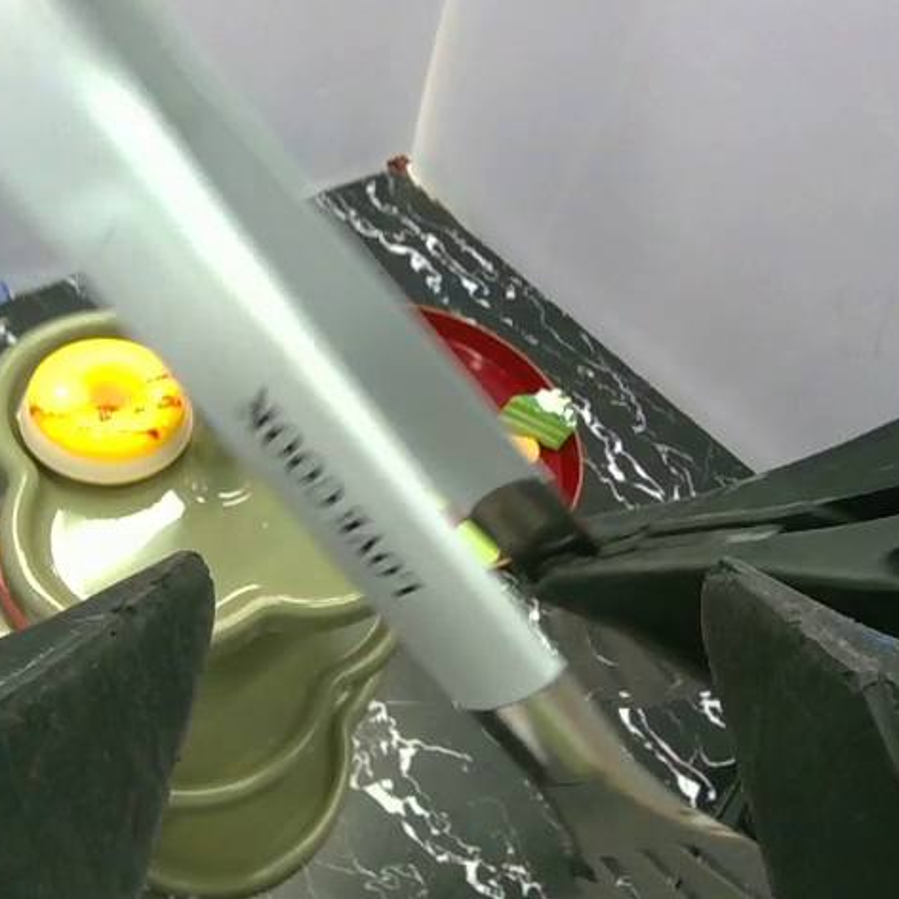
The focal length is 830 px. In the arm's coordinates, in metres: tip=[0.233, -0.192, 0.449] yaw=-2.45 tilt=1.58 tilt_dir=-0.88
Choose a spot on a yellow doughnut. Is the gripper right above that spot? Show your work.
Yellow doughnut: pixel (103, 418)
Spot straight below the gripper: below the picture
Offset right in the picture ≈ -0.101 m
Offset up in the picture ≈ 0.148 m
Picture right, in the arm's axes = (cos(yaw), sin(yaw)) = (cos(-2.45), sin(-2.45)) = (-0.770, -0.638)
Picture up, in the arm's axes = (-sin(yaw), cos(yaw)) = (0.638, -0.770)
Move = offset right · picture right + offset up · picture up = -0.101 · (-0.770, -0.638) + 0.148 · (0.638, -0.770) = (0.172, -0.050) m
Goal = tip + move = (0.233, -0.192) + (0.172, -0.050) = (0.405, -0.242) m
Distance to move = √(0.172² + (-0.050)²) = 0.179 m
Lined up (within 0.02 m)? 0.179 ≥ 0.02, so no
